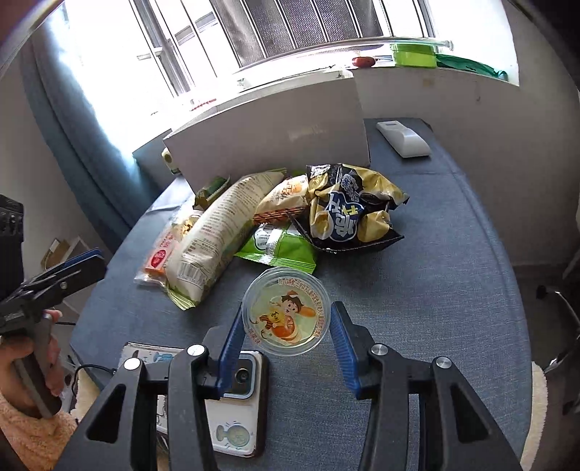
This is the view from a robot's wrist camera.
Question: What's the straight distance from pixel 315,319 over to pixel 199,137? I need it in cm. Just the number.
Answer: 27.8

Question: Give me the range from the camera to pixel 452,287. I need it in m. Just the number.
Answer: 0.128

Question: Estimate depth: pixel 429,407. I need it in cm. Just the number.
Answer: 4.9

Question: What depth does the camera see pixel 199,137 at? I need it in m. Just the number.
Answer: 0.262

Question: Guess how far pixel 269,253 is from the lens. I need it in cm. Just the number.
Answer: 19.5

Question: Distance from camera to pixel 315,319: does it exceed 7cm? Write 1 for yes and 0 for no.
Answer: 1

